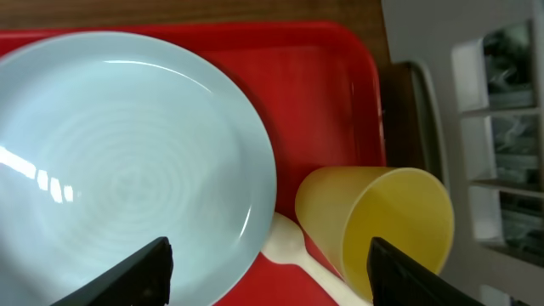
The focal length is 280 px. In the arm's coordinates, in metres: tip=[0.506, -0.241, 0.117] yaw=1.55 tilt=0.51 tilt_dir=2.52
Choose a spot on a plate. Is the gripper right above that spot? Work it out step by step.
Plate: pixel (137, 155)
Spot straight below the gripper: (224, 192)
Gap right in the image ≈ -0.060 m
Gap up in the image ≈ 0.027 m
Image right, in the arm's axes = (cos(yaw), sin(yaw)) = (cos(1.55), sin(1.55)) = (0.021, 1.000)
Image up, in the arm's axes = (-sin(yaw), cos(yaw)) = (-1.000, 0.021)
Move = gap right × image right + gap up × image up = -0.060 × (0.021, 1.000) + 0.027 × (-1.000, 0.021) = (-0.028, -0.059) m
Goal = tip + move = (0.506, -0.241) + (-0.028, -0.059) = (0.478, -0.300) m
Length of the move = √((-0.028)² + (-0.059)²) = 0.065 m
Lined up (within 0.02 m)? 0.065 ≥ 0.02, so no
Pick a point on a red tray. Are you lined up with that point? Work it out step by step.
Red tray: pixel (299, 64)
Spot straight below the gripper: (224, 192)
Gap right in the image ≈ 0.058 m
Gap up in the image ≈ 0.100 m
Image right, in the arm's axes = (cos(yaw), sin(yaw)) = (cos(1.55), sin(1.55)) = (0.021, 1.000)
Image up, in the arm's axes = (-sin(yaw), cos(yaw)) = (-1.000, 0.021)
Move = gap right × image right + gap up × image up = 0.058 × (0.021, 1.000) + 0.100 × (-1.000, 0.021) = (-0.099, 0.060) m
Goal = tip + move = (0.506, -0.241) + (-0.099, 0.060) = (0.407, -0.181) m
Length of the move = √((-0.099)² + 0.060²) = 0.116 m
Lined up (within 0.02 m)? 0.116 ≥ 0.02, so no
